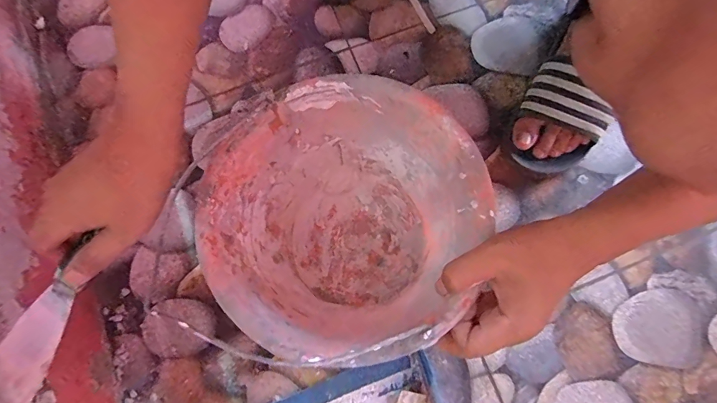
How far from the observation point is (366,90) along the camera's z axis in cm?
35.0

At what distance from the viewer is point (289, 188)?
1.435 ft

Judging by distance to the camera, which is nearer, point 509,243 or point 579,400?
point 509,243

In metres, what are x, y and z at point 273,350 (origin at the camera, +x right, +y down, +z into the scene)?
(-0.063, 0.110, 0.286)

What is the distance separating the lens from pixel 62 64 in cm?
53.5

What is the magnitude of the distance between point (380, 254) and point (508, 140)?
0.733 feet

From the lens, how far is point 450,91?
52.0 cm

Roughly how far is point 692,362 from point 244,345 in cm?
52.8

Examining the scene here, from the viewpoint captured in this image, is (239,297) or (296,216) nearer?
(239,297)

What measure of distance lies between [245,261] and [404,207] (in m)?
0.204

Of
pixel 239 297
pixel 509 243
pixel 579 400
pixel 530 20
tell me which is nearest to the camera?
pixel 509 243

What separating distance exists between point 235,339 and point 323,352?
8.45 inches

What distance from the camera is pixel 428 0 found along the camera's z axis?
54.4cm

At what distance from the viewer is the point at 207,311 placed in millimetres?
457

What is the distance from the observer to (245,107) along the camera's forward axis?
51.1 cm

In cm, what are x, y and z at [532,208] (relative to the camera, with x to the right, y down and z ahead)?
(21.8, 0.9, 48.5)

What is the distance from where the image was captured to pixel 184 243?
48.3 cm

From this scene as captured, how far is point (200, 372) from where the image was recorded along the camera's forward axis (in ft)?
1.473

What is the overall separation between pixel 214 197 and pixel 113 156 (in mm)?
83

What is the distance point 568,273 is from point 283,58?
16.96 inches

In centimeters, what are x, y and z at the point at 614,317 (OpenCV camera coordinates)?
(30.6, 13.8, 46.3)

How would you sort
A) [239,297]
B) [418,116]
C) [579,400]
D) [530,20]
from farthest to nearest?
[530,20] > [579,400] > [418,116] > [239,297]
